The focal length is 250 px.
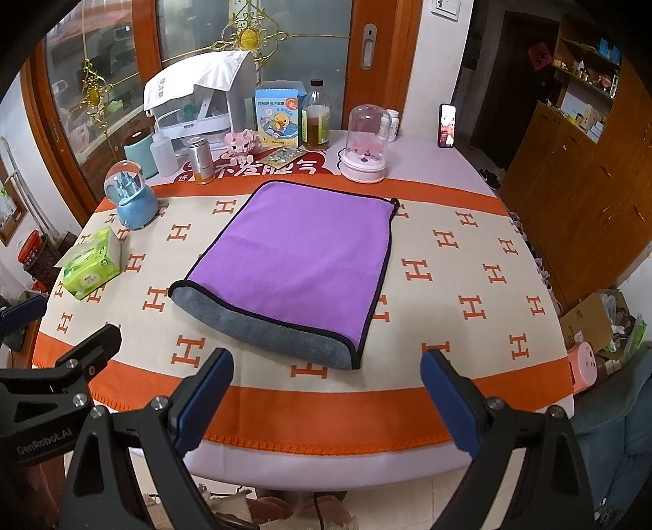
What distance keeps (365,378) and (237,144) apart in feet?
1.888

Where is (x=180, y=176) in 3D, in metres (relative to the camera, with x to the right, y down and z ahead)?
(-0.390, -0.277, 0.541)

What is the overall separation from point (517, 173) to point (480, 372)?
226.1cm

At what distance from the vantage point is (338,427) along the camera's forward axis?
26.0 centimetres

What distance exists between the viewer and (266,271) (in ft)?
1.229

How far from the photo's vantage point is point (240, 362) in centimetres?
29.9

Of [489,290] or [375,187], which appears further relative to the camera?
[375,187]

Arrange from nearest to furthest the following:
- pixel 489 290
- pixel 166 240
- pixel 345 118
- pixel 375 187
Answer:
pixel 489 290, pixel 166 240, pixel 375 187, pixel 345 118

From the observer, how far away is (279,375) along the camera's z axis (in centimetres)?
29.4

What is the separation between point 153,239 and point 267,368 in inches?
13.96

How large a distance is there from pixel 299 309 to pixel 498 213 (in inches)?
21.65

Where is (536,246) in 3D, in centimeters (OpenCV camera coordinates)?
(173.8, -27.6, 151.8)

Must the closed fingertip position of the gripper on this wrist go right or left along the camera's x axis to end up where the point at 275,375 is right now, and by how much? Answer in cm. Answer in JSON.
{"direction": "left", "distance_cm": 6.5}

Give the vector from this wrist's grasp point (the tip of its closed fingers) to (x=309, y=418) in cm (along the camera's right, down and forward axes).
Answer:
(-2.2, 12.8, 13.7)

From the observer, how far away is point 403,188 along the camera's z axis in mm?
526

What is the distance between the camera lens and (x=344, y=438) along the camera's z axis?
0.253 metres

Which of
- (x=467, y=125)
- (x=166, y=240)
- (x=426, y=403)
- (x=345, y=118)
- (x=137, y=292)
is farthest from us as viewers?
(x=467, y=125)

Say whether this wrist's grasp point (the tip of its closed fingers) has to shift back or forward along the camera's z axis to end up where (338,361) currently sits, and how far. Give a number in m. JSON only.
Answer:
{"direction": "forward", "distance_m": 0.163}

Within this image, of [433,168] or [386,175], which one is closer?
[386,175]

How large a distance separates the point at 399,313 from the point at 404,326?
0.021 m

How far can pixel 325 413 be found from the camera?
0.270m

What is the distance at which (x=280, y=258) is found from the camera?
390 mm

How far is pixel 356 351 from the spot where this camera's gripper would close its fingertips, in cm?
17.1

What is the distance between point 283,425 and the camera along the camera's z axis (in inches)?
10.17

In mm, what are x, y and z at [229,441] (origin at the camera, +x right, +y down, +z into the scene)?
(-117, 195, 238)

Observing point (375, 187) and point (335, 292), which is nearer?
point (335, 292)

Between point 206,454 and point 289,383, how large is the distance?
0.488 feet
